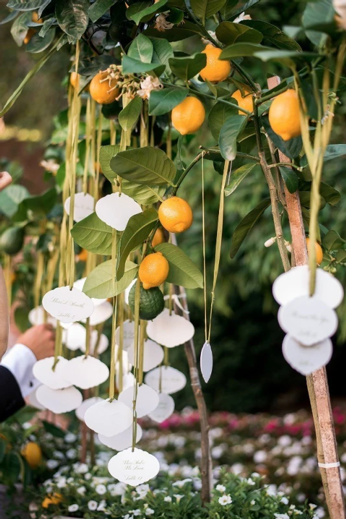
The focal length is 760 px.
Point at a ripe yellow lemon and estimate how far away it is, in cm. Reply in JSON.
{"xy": [286, 115], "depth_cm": 110.2}
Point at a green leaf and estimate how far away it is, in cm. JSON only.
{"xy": [135, 236], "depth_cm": 122.5}
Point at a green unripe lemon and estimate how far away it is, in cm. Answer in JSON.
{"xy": [147, 302], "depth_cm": 131.8}
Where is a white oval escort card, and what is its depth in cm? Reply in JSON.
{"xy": [308, 320], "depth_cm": 101.4}
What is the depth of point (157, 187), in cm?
129.9
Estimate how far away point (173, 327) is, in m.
1.460
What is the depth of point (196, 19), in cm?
124.1
